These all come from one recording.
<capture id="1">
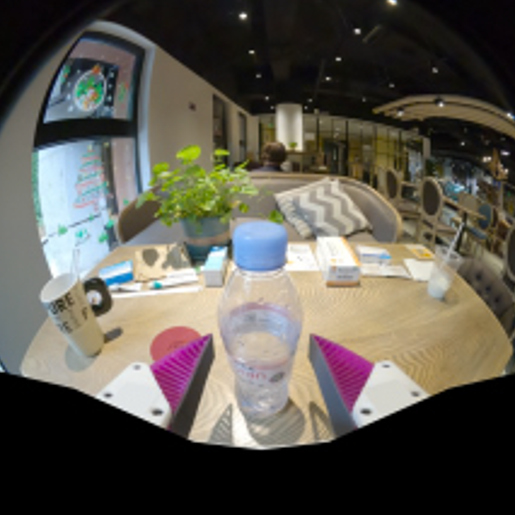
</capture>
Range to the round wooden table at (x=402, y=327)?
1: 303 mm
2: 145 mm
1

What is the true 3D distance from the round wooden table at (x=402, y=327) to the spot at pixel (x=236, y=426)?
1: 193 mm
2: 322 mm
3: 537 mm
2

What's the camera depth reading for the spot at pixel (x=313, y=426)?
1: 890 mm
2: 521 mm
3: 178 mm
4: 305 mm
3

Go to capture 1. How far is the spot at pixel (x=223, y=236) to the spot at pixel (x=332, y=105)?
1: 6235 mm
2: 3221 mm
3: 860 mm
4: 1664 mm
1

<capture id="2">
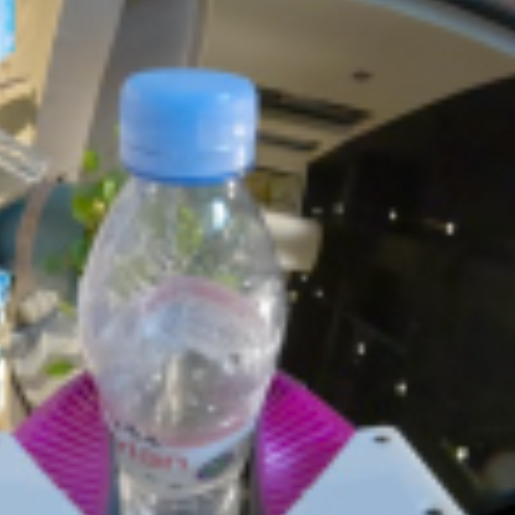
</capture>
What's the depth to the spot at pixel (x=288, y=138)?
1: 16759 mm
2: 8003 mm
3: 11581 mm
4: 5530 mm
4

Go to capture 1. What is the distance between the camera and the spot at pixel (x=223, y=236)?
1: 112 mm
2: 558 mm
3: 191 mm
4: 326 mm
2

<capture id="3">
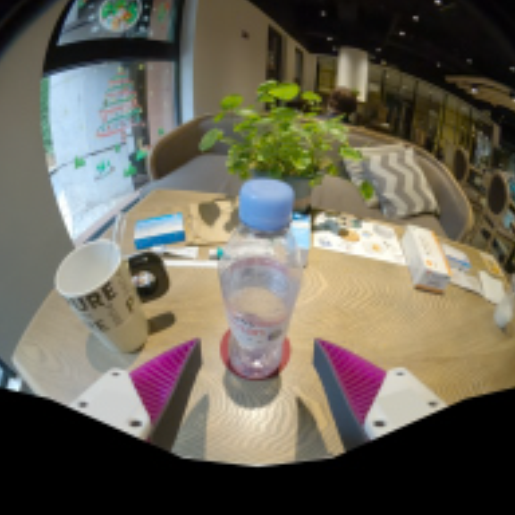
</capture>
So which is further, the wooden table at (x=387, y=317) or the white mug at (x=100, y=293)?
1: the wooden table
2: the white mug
1

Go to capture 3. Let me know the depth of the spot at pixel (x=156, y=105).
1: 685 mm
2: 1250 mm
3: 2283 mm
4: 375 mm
2

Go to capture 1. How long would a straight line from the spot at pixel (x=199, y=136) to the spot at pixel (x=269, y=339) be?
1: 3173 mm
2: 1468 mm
1

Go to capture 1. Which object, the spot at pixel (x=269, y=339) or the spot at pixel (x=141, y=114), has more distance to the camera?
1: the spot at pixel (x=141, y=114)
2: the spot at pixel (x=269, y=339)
1

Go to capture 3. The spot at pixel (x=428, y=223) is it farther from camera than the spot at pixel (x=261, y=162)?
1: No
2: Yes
2

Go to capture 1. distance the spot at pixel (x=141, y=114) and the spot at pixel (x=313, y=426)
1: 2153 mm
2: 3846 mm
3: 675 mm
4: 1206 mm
1

